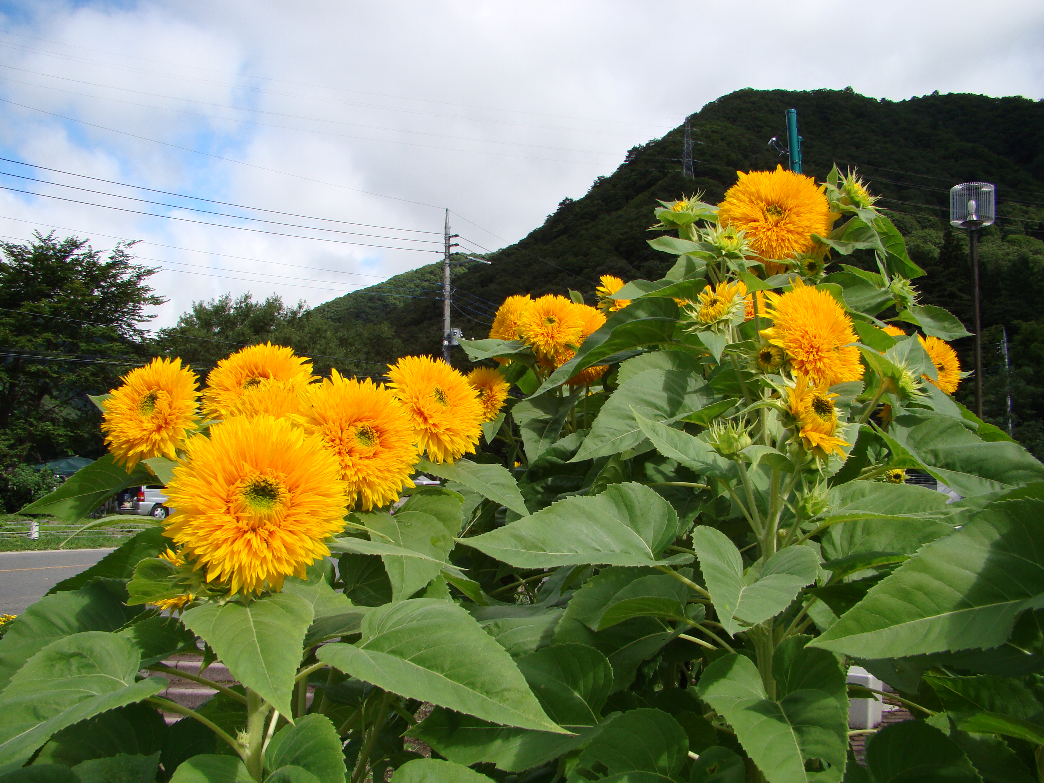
The sunflower bloom seen at x=256, y=503 measures 5.5 inches across.
The vector from the large green leaf seen at x=439, y=663 to the sunflower bloom seen at x=256, y=503 has a length of 7.7 inches.
